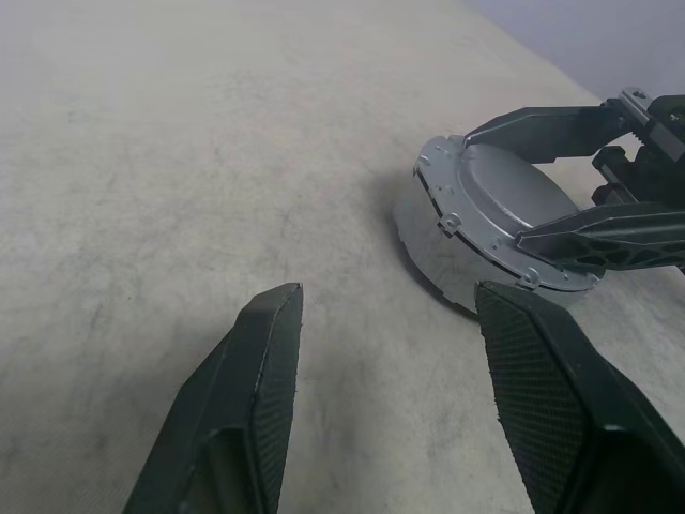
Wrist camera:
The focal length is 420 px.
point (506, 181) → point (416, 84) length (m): 0.152
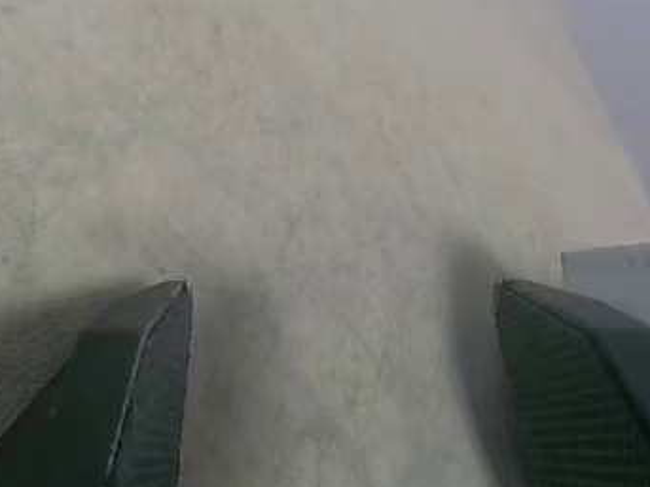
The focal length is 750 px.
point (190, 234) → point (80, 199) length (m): 0.019
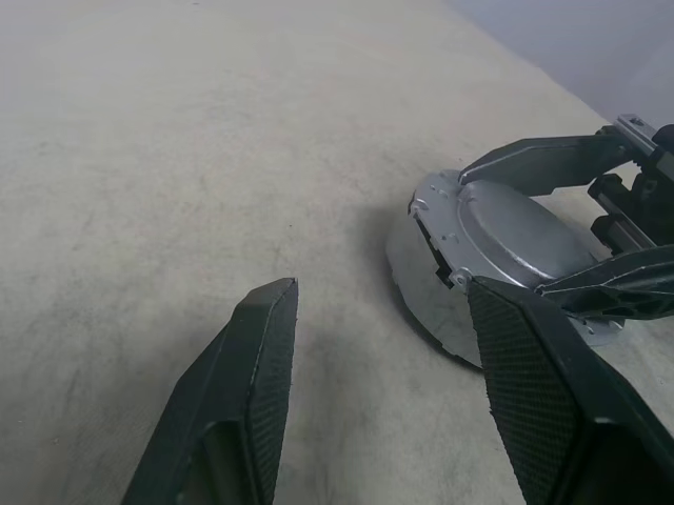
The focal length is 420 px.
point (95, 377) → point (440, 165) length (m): 0.191
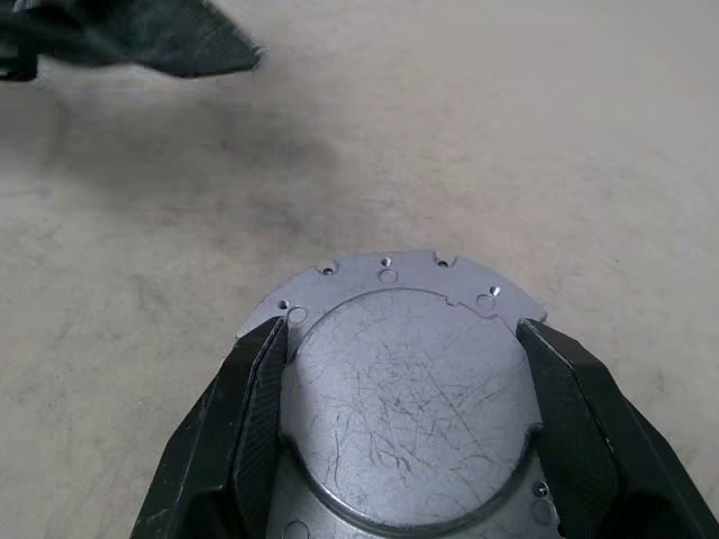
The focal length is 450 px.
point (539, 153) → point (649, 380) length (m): 0.094
